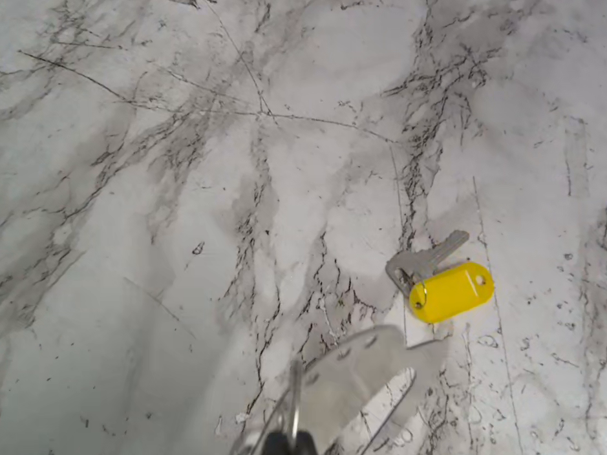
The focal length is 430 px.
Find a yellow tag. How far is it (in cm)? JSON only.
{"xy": [457, 289], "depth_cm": 23.3}
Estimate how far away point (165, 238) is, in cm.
26.0
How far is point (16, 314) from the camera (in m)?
0.243
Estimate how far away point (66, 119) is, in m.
0.300
